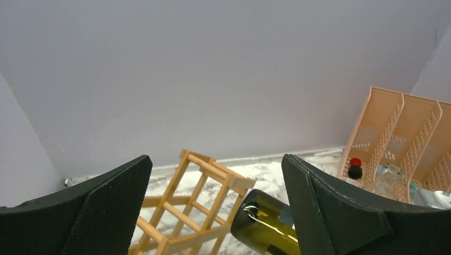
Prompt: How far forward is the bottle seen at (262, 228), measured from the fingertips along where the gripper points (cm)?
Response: ~0.8 cm

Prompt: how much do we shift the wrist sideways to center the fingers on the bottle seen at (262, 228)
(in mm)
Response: right 51 mm

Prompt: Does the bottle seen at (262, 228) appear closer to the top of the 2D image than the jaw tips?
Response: no

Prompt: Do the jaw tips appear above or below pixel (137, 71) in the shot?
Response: below

